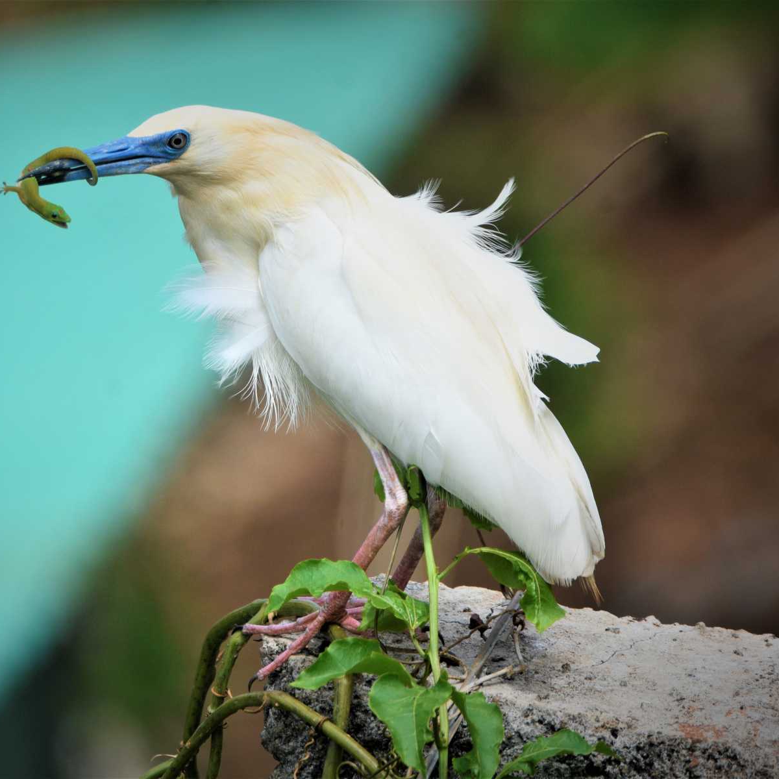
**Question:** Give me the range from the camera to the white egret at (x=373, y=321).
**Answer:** 64.9 centimetres

